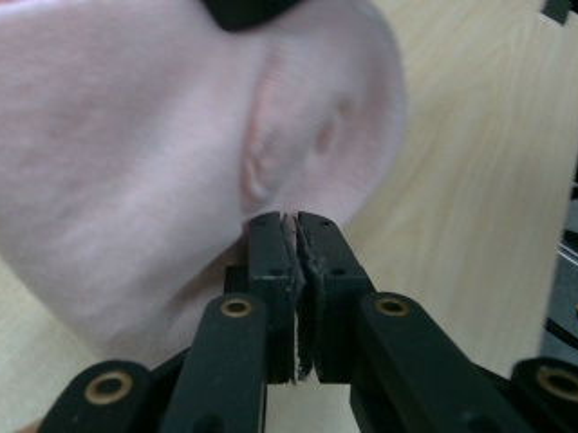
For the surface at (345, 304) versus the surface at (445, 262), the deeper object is the surface at (445, 262).
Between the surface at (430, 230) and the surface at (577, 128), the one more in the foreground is the surface at (430, 230).
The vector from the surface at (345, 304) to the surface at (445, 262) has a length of 10 cm.
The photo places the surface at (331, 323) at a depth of 7 cm.
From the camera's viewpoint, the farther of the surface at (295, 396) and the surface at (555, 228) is the surface at (555, 228).
